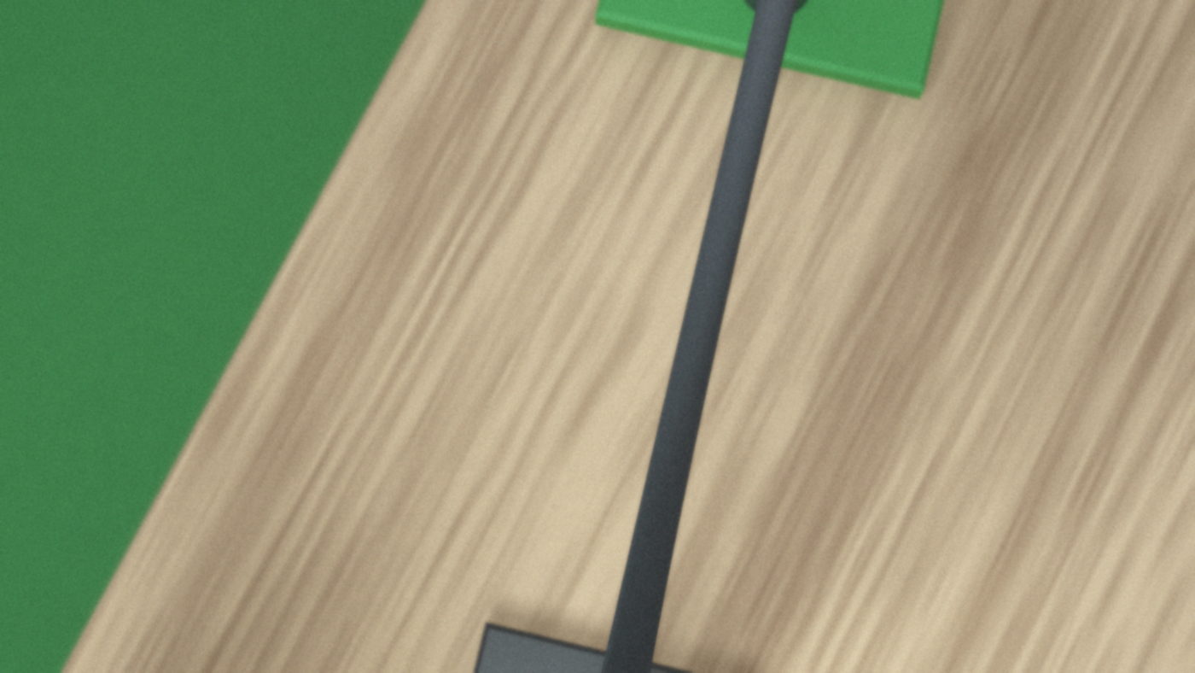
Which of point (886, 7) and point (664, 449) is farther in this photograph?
point (886, 7)

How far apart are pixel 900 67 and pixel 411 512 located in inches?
9.26

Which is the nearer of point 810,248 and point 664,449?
point 664,449

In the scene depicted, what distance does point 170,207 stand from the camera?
167.2 centimetres

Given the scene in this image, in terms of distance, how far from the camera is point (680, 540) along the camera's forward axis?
0.711 meters

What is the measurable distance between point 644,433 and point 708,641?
0.250 feet

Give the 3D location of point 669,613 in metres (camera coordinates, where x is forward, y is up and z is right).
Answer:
(0.708, -0.097, 0.025)

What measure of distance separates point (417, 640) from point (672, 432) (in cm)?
23.1

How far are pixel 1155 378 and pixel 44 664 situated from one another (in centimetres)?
113.4

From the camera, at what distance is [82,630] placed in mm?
1623

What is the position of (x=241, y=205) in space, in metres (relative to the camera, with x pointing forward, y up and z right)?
(1.673, 0.109, -0.295)

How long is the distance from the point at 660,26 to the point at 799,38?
0.050 meters

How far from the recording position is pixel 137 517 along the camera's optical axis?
1636mm

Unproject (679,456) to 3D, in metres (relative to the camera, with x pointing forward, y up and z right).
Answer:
(0.501, -0.030, 0.020)

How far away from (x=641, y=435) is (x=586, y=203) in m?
0.086

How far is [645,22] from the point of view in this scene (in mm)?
723

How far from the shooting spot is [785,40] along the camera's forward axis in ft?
1.816

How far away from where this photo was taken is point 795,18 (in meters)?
0.723

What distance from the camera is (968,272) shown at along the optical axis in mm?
725

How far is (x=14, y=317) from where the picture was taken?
1.660 metres
